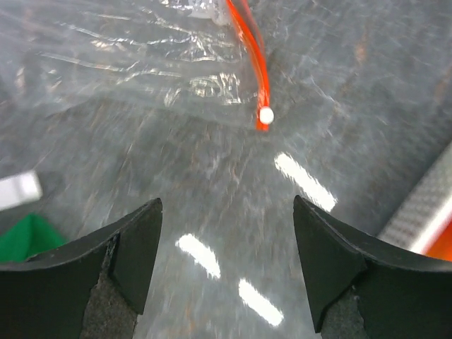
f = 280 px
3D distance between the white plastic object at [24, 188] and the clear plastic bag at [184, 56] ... 21.3cm
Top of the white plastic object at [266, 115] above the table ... 1.8cm
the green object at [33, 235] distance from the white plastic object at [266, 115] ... 27.6cm
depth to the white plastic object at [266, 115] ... 28.8cm
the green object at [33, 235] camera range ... 29.0cm
